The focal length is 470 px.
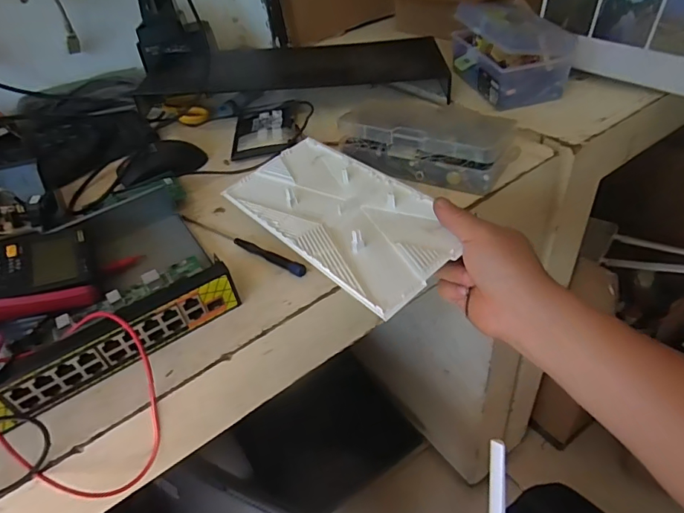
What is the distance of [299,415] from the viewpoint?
43.04 inches

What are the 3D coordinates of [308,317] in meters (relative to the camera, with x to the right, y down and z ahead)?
(-0.029, 0.053, 0.403)

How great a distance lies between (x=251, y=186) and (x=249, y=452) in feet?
2.49

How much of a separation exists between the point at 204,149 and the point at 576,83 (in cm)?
50.6

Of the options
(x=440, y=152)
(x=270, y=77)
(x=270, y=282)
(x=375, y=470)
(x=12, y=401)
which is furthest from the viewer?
(x=375, y=470)

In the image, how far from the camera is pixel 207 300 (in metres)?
0.38

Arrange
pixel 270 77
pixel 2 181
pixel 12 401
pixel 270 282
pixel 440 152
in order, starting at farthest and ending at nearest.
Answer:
pixel 270 77 > pixel 2 181 > pixel 440 152 > pixel 270 282 > pixel 12 401

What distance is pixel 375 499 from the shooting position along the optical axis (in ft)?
3.04

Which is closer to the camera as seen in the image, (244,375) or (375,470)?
(244,375)

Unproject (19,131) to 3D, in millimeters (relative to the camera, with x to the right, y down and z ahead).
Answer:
(-459, -179, 664)

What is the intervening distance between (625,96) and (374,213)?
392mm

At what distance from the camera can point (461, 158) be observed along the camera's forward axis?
464mm

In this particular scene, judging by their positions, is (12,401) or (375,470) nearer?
(12,401)

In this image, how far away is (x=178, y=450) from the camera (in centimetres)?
38.1

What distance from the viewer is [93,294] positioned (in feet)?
1.32

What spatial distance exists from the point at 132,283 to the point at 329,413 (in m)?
0.77

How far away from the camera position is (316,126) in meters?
0.62

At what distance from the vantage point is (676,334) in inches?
35.53

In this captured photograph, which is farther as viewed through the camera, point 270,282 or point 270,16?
point 270,16

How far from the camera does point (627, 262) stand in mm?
910

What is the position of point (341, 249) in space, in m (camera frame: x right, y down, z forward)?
(0.000, -0.006, 0.415)

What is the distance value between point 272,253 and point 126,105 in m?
0.42

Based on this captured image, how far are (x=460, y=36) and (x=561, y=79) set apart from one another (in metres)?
0.16
